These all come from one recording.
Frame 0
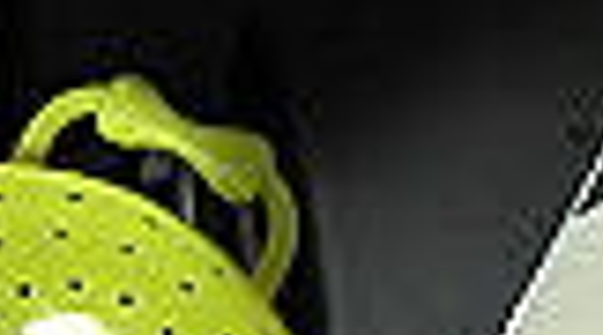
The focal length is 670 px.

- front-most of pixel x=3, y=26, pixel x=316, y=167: pixel x=316, y=167
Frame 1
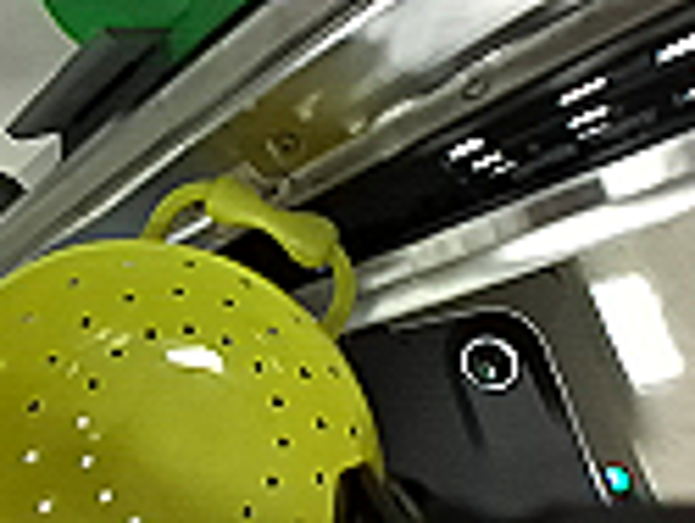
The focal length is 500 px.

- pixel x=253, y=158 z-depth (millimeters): 239
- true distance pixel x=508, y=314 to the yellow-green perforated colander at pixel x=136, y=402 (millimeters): 397
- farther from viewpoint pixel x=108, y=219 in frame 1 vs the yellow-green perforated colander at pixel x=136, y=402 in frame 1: pixel x=108, y=219 in frame 1
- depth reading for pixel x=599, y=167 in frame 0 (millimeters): 361
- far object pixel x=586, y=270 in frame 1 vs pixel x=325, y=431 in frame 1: pixel x=586, y=270 in frame 1
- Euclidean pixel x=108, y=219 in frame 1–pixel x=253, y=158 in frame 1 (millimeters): 95
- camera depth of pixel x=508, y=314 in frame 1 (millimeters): 506
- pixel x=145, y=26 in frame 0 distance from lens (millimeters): 463
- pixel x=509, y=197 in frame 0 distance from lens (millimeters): 372
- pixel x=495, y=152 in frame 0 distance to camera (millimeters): 373
